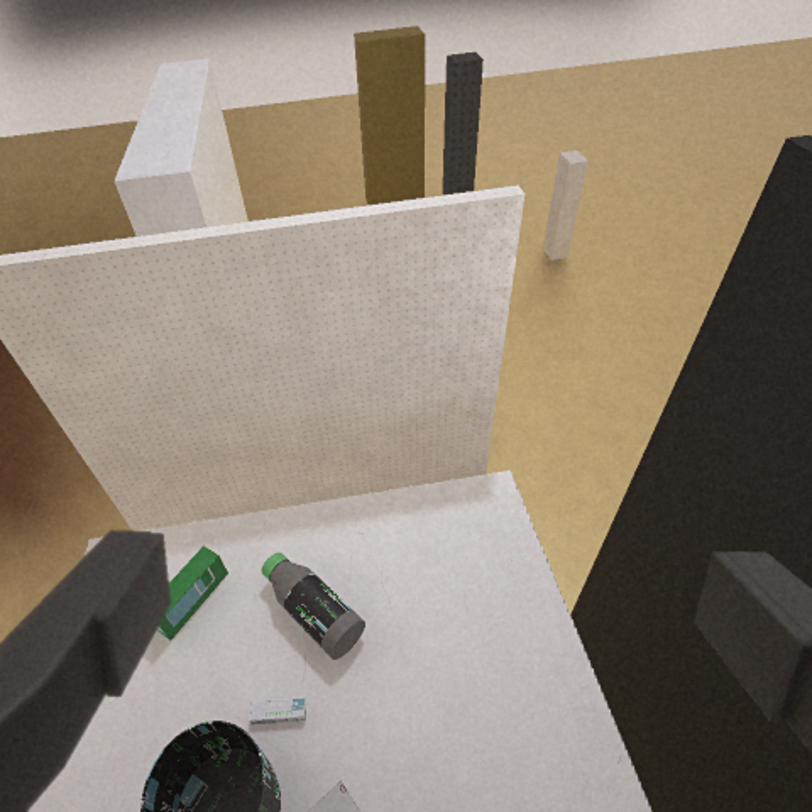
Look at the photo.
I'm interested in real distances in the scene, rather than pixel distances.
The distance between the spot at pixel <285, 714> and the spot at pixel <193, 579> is 16.3 cm.
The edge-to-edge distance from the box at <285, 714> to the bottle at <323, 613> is 4.2 cm.
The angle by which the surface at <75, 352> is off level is 90 degrees.
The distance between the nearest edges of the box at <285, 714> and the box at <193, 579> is 11.5 cm.
